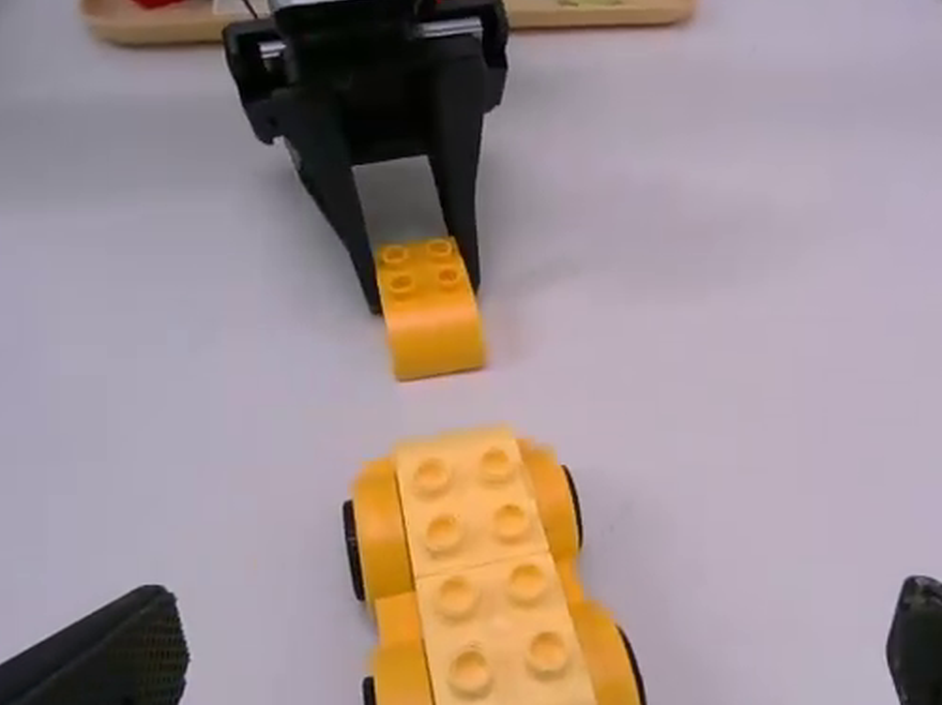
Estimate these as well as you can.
To put a marker next to the pale yellow block at [513, 690] on the side nearest the black wheel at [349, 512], should it go on the right or left of the pale yellow block at [513, 690] in the photo?
A. right
B. left
B

Measuring horizontal pixel position from the image's left edge, is the pale yellow block at [513, 690] farther from that edge than the black wheel?
A. no
B. yes
B

Which is safer from a crop that removes the bottom part of the photo, the black wheel or the pale yellow block at [513, 690]?
A. the black wheel
B. the pale yellow block
A

